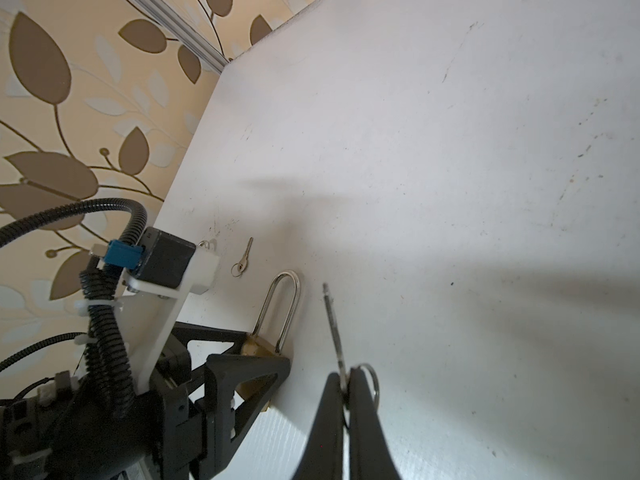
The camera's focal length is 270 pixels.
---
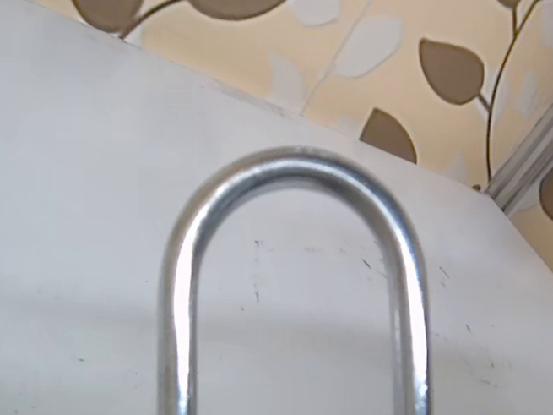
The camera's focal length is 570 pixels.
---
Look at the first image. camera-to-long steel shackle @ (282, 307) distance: 280 millimetres
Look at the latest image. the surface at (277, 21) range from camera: 568 millimetres
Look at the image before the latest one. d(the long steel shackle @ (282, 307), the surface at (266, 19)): 639 millimetres
